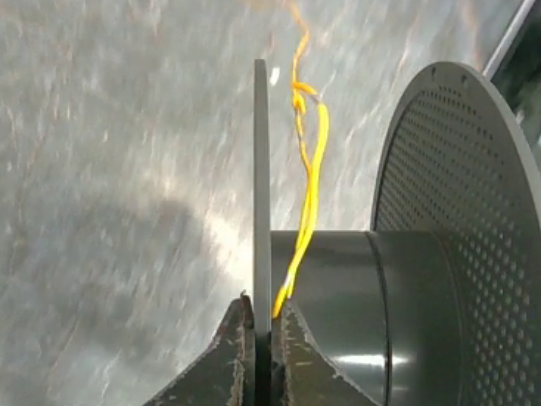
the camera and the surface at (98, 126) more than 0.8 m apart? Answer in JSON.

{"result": false}

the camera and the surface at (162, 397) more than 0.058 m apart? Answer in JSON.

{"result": true}

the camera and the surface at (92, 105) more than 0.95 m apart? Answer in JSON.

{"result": false}

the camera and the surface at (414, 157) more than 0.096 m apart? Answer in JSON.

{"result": true}

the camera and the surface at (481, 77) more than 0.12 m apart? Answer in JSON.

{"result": true}

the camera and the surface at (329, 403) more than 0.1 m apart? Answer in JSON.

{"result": false}

